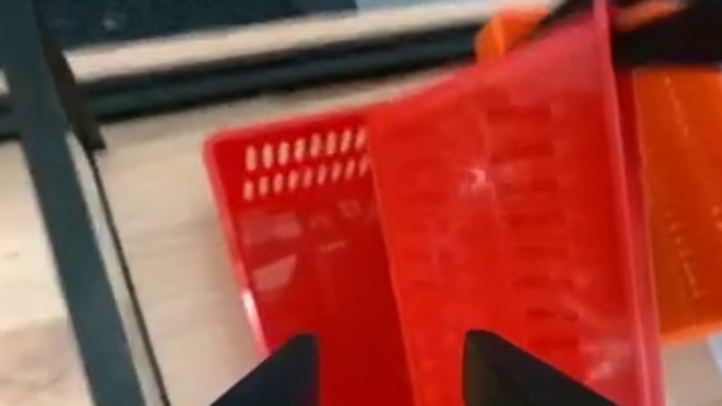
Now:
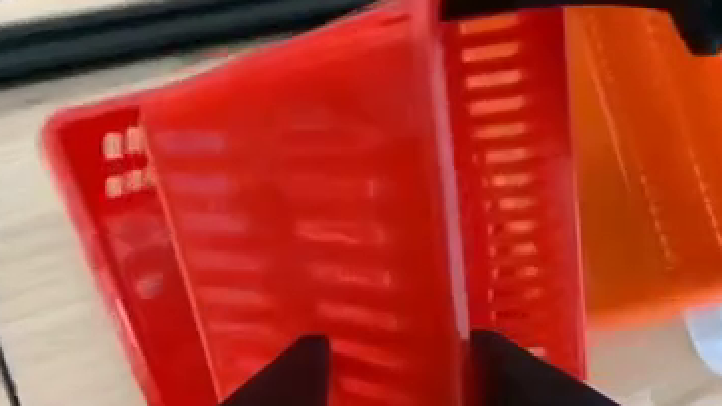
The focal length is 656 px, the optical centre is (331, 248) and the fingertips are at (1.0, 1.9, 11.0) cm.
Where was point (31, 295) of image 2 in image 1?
[165, 285]
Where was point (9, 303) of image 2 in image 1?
[150, 290]
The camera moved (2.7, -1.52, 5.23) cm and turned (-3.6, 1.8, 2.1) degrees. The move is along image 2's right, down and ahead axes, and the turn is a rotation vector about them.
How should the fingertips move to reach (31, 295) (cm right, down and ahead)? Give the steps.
In image 1: (165, 285)
Lens distortion: small
Without the rotation = (165, 285) rotated by (3.6, -1.8, -2.1) degrees = (144, 250)
Shift in x = 144 - 31 = 113 px
Pixels from centre = 144 - 331 = -187 px
Depth = (focal length * move right - pixels from centre * move ahead) / shift = (656 * 2.7 - (-187) * 5.23) / 113 = (1771.2 - (-978.01)) / 113 = 2749.21 / 113 = 24.3 cm
Right of the camera = (x - centre x) * depth / focal length = (31 - 331) * 24.3 / 656 = -11.1 cm
Down from the camera = (y - centre y) * depth / focal length = (295 - 248) * 24.3 / 656 = 1.7 cm
From the fingertips = (right, down, depth) - fingertips = (-11.1, 1.7, 24.3) - (1.0, 1.9, 11.0) = (-12.1, -0.2, 13.3) cm
Between the fingers? no
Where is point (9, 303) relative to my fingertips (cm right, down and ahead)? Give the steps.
In image 1: (150, 290)
Lens distortion: small
Without the rotation = (150, 290) rotated by (3.6, -1.8, -2.1) degrees = (129, 256)
Shift in x = 129 - 9 = 120 px
Pixels from centre = 129 - 331 = -202 px
Depth = (focal length * move right - pixels from centre * move ahead) / shift = (656 * 2.7 - (-202) * 5.23) / 120 = (1771.2 - (-1056.46)) / 120 = 2827.66 / 120 = 23.6 cm
Right of the camera = (x - centre x) * depth / focal length = (9 - 331) * 23.6 / 656 = -11.6 cm
Down from the camera = (y - centre y) * depth / focal length = (303 - 248) * 23.6 / 656 = 2.0 cm
From the fingertips = (right, down, depth) - fingertips = (-11.6, 2.0, 23.6) - (1.0, 1.9, 11.0) = (-12.6, 0.1, 12.6) cm
Between the fingers? no
